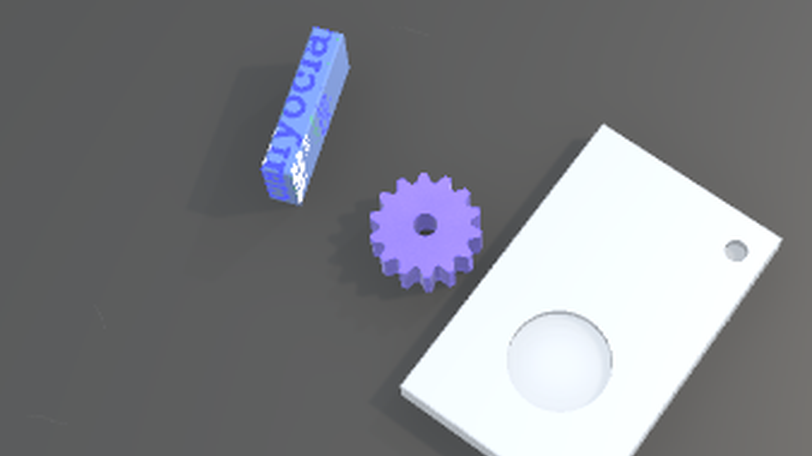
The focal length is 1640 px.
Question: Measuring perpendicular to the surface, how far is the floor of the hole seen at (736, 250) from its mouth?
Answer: 4 mm.

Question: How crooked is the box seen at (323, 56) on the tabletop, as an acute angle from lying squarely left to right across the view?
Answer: 73 deg.

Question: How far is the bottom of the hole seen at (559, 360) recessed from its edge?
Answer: 3 mm.

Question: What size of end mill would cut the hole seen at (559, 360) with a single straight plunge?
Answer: 34 mm.

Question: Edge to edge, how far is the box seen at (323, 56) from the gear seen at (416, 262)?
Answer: 27 mm.

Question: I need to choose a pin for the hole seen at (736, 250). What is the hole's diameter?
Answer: 8 mm.

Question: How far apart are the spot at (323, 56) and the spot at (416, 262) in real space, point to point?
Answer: 79 mm.

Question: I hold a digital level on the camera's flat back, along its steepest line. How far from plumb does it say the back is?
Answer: 68 deg.

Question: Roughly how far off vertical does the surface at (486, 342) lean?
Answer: 90 deg.

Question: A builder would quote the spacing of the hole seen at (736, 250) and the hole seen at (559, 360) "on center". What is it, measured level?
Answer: 71 mm.

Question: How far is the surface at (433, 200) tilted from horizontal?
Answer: 1 deg.

